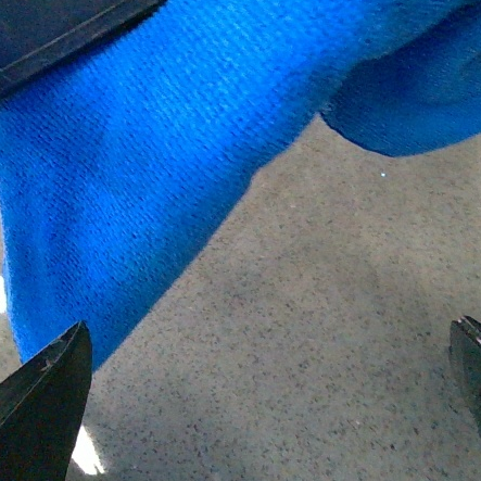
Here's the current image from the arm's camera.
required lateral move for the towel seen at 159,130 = Left.
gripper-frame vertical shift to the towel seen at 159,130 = Up 3.5 cm.
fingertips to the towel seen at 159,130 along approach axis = 4.1 cm.
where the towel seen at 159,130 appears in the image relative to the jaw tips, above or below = Above.
